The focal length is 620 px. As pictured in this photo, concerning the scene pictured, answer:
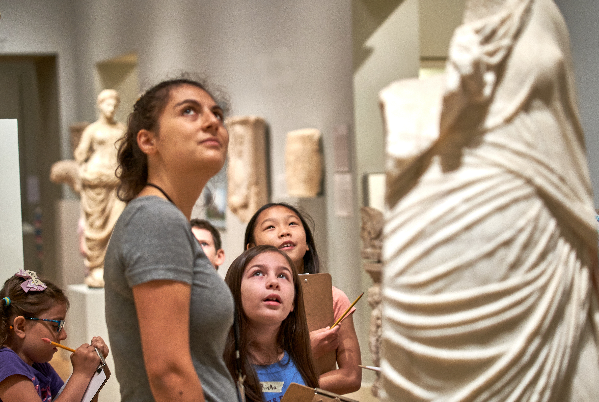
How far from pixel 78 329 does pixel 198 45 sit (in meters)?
4.02

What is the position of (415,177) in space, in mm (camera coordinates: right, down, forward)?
(310, -63, 1655)

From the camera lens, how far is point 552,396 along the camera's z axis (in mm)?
1613

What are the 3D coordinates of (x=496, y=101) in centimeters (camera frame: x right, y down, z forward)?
(51, -26, 162)

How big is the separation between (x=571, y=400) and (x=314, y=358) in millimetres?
1082

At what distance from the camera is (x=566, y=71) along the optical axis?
1696 millimetres

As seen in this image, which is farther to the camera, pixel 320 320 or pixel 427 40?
pixel 427 40

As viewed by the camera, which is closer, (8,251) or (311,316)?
(311,316)

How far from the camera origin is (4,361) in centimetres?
237

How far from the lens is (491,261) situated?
1.57 m

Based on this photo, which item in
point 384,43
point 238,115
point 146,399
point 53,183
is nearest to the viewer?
point 146,399

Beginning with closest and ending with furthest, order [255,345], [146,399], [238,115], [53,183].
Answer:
1. [146,399]
2. [255,345]
3. [238,115]
4. [53,183]

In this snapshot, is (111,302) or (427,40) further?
(427,40)

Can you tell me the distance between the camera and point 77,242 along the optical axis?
378 inches

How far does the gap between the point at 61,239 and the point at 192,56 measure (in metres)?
3.62

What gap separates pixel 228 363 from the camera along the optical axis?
213cm

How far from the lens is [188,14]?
333 inches

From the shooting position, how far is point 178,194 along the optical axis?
1718 millimetres

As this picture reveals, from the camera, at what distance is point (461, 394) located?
1581mm

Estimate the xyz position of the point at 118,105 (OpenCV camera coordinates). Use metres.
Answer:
(-2.41, -1.28, 8.27)

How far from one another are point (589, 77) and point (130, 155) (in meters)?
4.17

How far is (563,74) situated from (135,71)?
9.63 m

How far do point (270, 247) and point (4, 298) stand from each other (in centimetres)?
113
